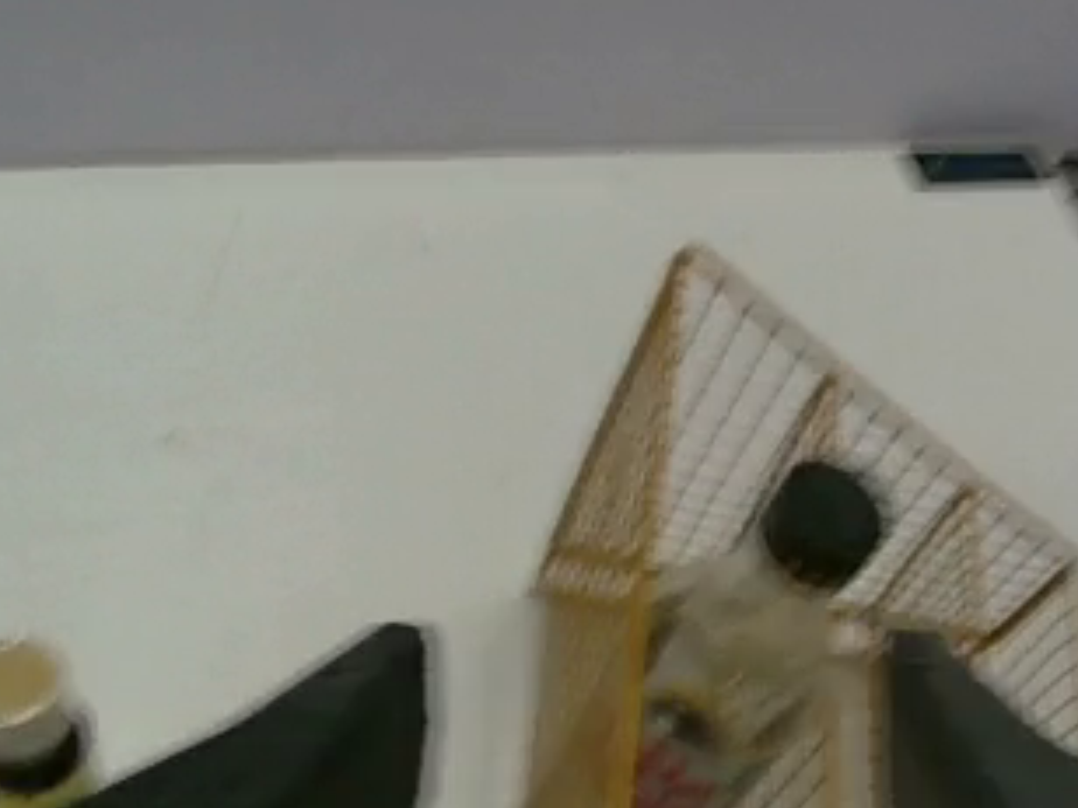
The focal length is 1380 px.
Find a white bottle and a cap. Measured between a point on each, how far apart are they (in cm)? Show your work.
White bottle: at (740, 624), depth ≈ 38.3 cm
Cap: at (824, 519), depth ≈ 35.1 cm
Offset across the image ≈ 3.6 cm
Depth offset = 38.3 - 35.1 = 3.2 cm
Straight-line distance = √(offset across the image² + depth offset²) = √(3.6² + 3.2²) = 4.8 cm
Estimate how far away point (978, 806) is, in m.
0.10
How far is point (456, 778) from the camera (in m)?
0.58
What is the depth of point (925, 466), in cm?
75.7
